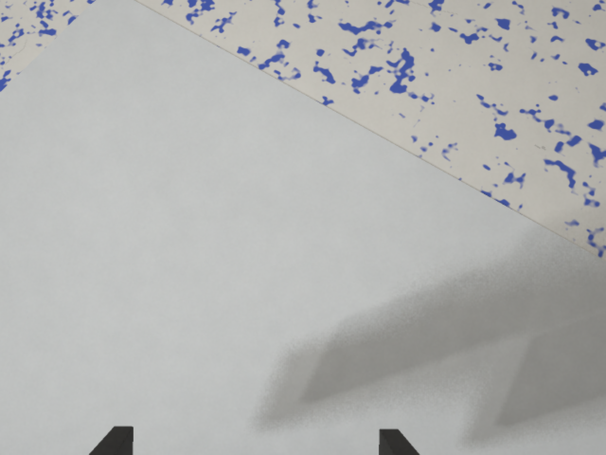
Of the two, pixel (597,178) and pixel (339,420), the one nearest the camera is pixel (339,420).
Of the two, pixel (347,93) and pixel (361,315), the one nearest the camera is pixel (361,315).
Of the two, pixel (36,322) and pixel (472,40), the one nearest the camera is pixel (36,322).
